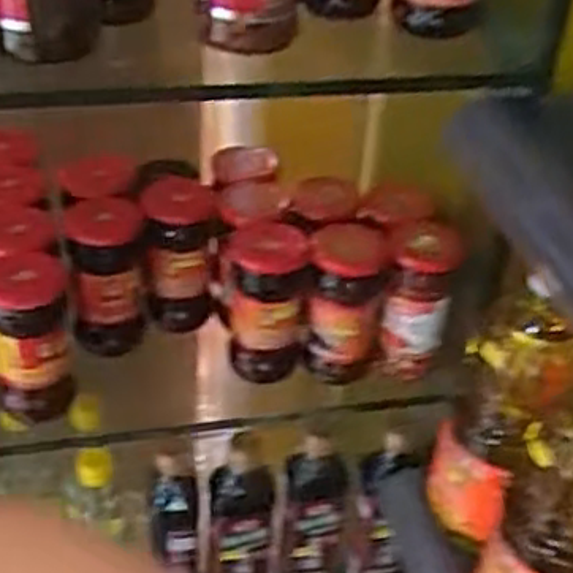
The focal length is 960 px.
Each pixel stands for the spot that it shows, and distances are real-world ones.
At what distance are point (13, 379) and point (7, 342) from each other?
0.136ft

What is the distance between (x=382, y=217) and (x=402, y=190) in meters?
0.047

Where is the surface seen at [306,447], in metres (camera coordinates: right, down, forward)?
(0.020, 0.161, 0.951)

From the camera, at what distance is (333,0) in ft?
2.321

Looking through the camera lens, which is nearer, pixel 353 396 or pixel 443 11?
pixel 443 11

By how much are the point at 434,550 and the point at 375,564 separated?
14.5 centimetres

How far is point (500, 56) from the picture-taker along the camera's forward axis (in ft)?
2.450

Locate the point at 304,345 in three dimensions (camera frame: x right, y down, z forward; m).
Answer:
(0.017, 0.053, 0.853)

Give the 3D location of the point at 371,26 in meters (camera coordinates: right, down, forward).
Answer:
(0.064, -0.194, 0.719)

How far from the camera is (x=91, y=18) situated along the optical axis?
0.678 meters

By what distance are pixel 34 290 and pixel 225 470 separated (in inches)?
11.59

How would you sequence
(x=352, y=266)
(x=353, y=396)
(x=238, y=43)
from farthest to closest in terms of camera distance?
(x=353, y=396), (x=352, y=266), (x=238, y=43)

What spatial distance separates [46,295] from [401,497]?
0.393 m

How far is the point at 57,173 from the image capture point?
872 millimetres

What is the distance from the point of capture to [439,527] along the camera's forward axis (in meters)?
0.883

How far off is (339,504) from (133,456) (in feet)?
0.749

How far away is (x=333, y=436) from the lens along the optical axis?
946 mm

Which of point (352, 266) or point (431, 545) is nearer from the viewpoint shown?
point (352, 266)

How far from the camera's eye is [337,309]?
2.726ft

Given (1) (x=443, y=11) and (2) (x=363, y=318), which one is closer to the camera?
(1) (x=443, y=11)

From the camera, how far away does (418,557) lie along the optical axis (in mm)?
929

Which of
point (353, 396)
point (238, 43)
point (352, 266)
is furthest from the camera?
point (353, 396)

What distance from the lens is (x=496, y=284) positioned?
0.813m
